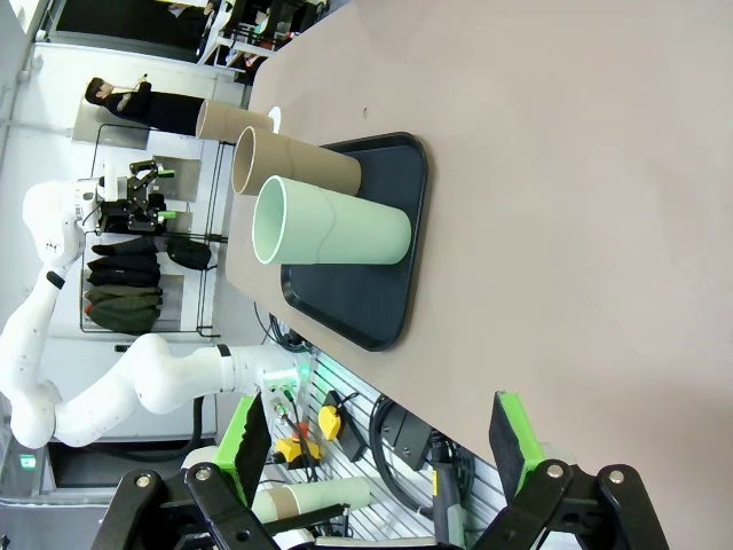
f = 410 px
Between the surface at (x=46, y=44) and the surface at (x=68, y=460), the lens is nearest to the surface at (x=46, y=44).
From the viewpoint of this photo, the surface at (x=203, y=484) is 0.09 m away.
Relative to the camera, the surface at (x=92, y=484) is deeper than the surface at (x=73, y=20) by 1.24 m.
